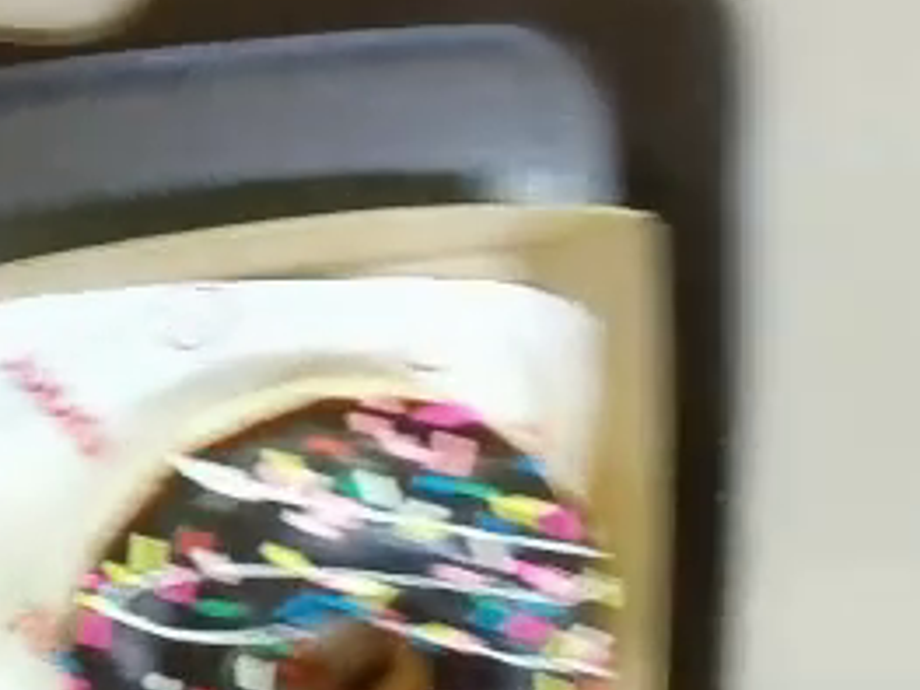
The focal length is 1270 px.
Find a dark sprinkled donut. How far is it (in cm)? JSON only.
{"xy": [341, 646], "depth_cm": 20.1}
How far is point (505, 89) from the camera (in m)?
0.219
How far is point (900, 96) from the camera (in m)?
0.244
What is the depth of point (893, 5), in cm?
23.6
